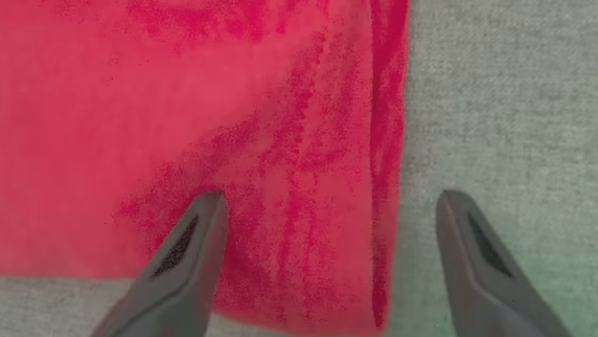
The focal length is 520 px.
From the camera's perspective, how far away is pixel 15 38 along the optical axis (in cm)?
13.0

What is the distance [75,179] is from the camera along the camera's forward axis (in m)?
0.124

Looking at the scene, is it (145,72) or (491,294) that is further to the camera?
(145,72)

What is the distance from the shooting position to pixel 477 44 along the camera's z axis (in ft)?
0.391

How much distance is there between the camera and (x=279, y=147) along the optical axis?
10.8cm

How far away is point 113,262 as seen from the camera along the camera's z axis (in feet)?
0.401

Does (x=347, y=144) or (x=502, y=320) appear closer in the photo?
(x=502, y=320)

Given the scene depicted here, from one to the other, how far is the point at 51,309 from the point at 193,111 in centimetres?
6.9

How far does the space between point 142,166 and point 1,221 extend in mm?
44

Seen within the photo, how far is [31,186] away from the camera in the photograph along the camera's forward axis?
0.128 meters

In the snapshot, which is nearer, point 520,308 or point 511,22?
point 520,308

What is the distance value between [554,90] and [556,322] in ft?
0.198

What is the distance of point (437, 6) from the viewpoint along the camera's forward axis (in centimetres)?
12.4

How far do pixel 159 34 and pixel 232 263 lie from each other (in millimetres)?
55

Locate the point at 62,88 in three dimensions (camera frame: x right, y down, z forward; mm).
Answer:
(-58, -20, 126)

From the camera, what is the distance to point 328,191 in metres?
0.104

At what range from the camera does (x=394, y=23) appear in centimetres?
12.1

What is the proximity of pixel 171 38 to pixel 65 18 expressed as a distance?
30 millimetres

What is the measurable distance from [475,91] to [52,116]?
10.2cm

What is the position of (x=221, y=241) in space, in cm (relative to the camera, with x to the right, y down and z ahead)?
(-1.4, 1.3, 9.8)

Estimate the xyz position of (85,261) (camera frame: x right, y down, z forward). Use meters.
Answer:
(-0.050, 0.022, 0.125)
